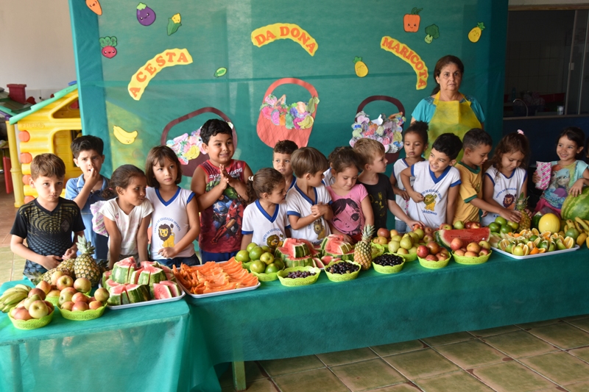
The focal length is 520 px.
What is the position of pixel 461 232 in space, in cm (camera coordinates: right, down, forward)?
(114, 25, 354)

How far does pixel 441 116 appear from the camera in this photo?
4988 millimetres

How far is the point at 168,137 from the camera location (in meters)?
5.69

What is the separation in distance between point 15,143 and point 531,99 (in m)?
9.08

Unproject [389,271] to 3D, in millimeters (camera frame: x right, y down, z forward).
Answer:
(579, 464, 3182)

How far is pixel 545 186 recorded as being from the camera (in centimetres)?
463

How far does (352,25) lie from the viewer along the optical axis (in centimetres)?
595

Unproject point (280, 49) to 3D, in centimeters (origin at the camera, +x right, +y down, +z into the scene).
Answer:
(-15, -163, 579)

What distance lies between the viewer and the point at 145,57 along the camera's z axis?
5.46 metres

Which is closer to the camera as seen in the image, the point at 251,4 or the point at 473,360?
the point at 473,360

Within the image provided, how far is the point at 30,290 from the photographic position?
108 inches

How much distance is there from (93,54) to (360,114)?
2992 mm

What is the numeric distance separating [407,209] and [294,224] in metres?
1.23

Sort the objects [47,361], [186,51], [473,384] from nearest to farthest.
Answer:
[47,361]
[473,384]
[186,51]

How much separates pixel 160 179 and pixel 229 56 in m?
2.60

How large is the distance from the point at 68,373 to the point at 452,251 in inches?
95.3

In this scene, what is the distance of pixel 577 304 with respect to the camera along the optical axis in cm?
366

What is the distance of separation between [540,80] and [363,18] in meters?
5.89

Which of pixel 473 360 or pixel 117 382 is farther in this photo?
pixel 473 360

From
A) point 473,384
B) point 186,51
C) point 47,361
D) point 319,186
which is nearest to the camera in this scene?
point 47,361

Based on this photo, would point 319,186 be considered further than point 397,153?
No

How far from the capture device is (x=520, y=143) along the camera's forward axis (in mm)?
4215

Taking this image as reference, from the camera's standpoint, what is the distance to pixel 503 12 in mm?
6297
